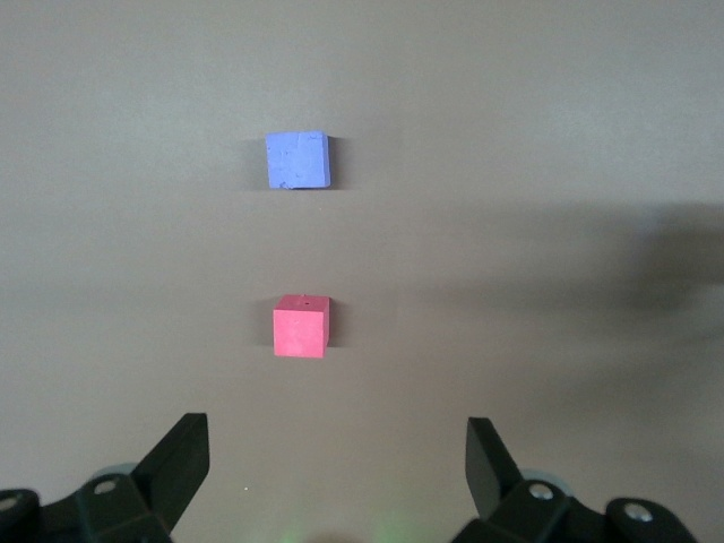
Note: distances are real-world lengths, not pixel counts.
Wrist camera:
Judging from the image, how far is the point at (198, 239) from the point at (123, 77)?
20.7 cm
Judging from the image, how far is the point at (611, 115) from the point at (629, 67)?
5.4 cm
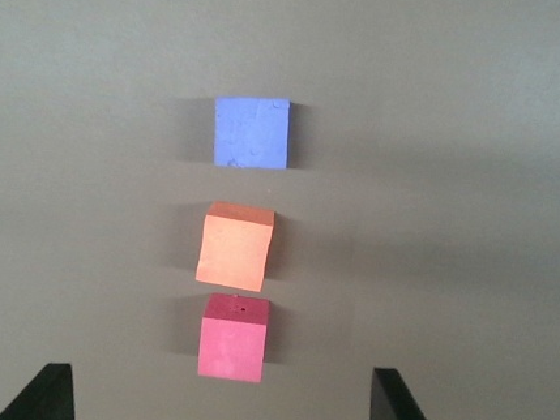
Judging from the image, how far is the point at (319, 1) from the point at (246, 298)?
29.4 cm
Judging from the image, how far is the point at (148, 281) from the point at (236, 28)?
26.6 cm
